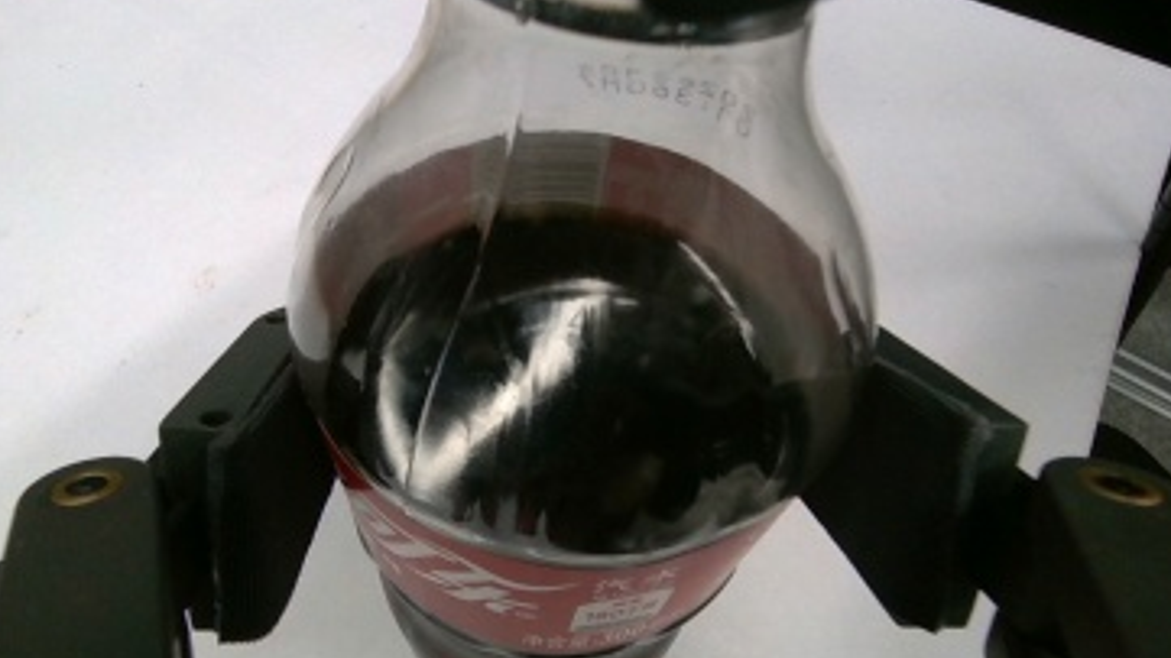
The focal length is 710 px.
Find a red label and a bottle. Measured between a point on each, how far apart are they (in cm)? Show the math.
Red label: pixel (543, 607), depth ~ 7.9 cm
Bottle: pixel (585, 299), depth ~ 6.6 cm
Difference across the image ~ 3.4 cm
Depth difference = 7.9 - 6.6 = 1.3 cm
Distance = sqrt(difference across the image**2 + depth difference**2) = sqrt(3.4**2 + 1.3**2) = 3.6 cm
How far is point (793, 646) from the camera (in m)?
0.191
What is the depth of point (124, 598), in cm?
5.7
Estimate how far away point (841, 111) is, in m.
0.323
